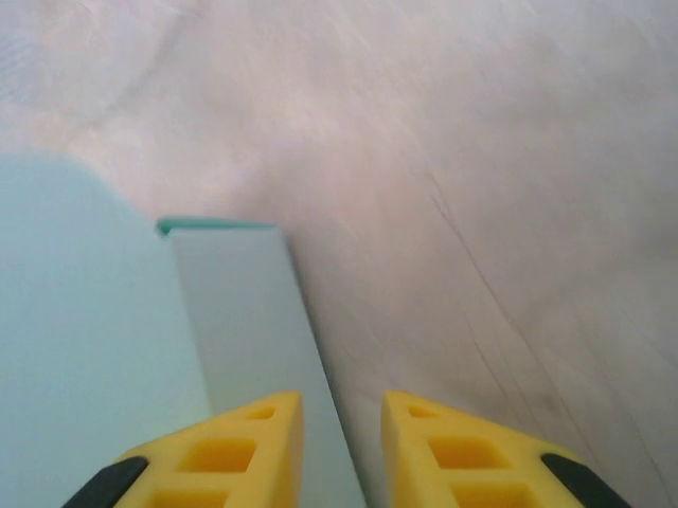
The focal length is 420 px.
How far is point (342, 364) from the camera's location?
12.5 cm

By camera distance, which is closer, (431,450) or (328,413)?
(431,450)

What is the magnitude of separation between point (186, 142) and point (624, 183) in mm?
159

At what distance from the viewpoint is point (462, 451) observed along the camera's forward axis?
0.07m

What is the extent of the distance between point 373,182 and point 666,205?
0.07 metres

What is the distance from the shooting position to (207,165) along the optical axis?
16.9 cm

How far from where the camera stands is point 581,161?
0.08 m

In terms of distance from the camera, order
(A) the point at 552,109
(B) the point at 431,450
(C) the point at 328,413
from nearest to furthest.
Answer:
(B) the point at 431,450, (A) the point at 552,109, (C) the point at 328,413

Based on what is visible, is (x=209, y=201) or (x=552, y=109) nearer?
(x=552, y=109)

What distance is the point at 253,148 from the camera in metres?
0.15

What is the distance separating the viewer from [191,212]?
177 mm

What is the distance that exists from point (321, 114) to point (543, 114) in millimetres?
65

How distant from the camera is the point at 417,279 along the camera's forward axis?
108 millimetres

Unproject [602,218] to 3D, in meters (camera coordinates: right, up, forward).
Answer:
(0.053, 0.007, 0.081)

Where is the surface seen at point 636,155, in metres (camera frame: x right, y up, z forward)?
(0.057, 0.019, 0.078)

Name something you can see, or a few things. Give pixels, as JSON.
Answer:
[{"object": "teal box wall", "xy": [249, 318]}]

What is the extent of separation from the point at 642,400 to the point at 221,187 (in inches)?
5.64

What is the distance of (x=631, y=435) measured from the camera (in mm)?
79
